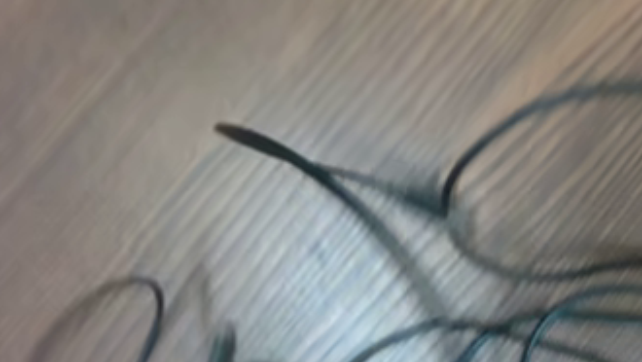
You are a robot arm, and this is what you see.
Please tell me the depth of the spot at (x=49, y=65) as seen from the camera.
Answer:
44.6 cm
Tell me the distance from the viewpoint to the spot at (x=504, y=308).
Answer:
36.7 cm
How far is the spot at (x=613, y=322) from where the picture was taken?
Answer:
35.3 cm
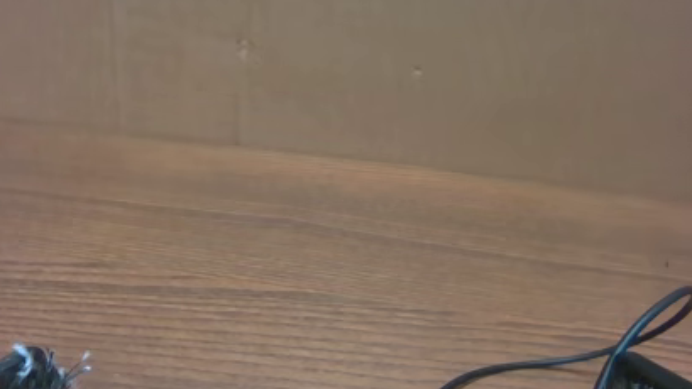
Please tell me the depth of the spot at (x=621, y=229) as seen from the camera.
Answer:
54.7 cm
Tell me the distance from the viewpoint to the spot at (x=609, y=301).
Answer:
43.5 cm
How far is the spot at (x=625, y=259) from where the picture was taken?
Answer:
49.5 cm
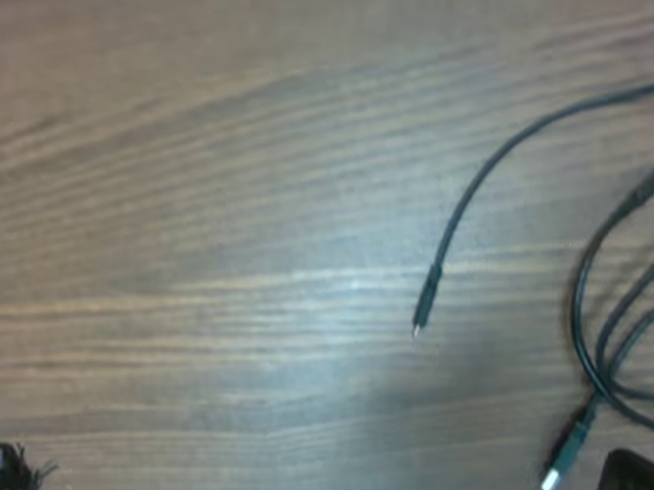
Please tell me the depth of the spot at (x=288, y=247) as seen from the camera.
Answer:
34.0 cm
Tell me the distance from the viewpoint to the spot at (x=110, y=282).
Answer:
35.5 cm
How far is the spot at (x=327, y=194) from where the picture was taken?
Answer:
34.1 cm
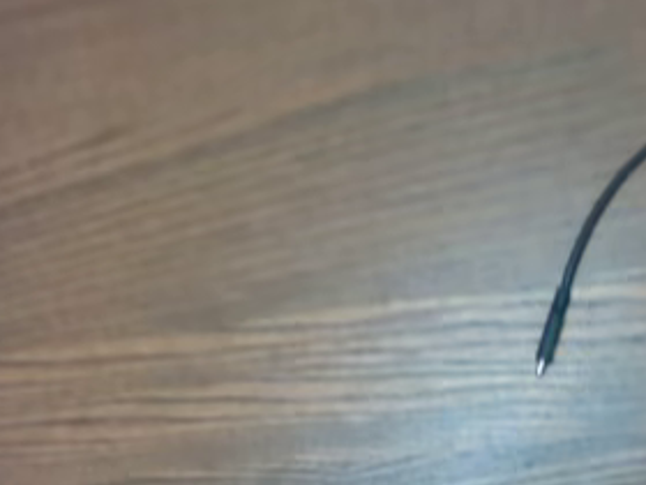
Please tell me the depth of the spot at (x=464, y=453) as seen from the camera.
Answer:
33.1 cm
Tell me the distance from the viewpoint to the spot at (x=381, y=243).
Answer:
37.4 cm
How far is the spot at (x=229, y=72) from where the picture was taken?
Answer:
43.2 cm
